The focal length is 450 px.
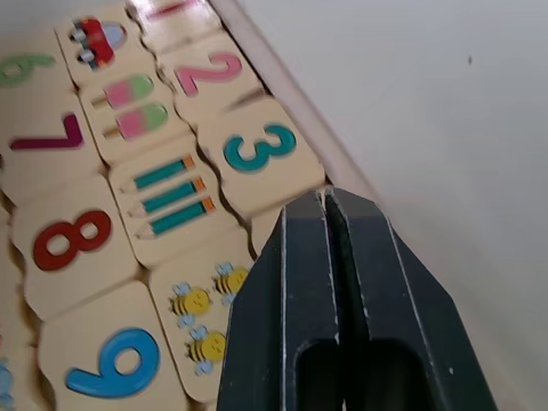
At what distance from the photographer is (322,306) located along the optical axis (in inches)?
2.47

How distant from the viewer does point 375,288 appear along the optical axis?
0.065 meters

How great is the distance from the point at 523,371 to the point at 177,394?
7.7 cm

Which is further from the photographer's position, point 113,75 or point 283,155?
point 113,75

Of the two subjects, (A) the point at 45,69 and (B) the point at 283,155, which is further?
(A) the point at 45,69

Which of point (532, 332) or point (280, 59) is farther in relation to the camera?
point (280, 59)

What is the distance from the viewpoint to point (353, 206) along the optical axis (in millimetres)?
91

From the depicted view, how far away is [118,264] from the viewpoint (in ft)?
0.377

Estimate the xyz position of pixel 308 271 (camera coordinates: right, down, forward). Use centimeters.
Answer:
(0.5, 1.0, 6.8)

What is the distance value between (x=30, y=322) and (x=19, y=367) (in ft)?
0.033

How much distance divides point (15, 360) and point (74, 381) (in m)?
0.016

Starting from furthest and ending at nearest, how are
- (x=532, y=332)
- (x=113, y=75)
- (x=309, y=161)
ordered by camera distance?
(x=113, y=75) > (x=309, y=161) > (x=532, y=332)

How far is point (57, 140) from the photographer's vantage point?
0.445 ft

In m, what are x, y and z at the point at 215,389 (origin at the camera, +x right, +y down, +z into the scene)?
(-0.013, 0.040, 0.100)

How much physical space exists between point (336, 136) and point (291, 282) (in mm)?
76

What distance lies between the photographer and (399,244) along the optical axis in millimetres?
74

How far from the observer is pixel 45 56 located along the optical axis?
15.5cm

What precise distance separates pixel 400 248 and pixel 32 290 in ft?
0.300

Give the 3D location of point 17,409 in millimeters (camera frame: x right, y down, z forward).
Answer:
(-56, 45, 101)

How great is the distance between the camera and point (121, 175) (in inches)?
5.03

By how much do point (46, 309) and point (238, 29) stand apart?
0.356 ft

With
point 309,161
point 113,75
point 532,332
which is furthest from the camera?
point 113,75

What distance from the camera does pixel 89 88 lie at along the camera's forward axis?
146 millimetres
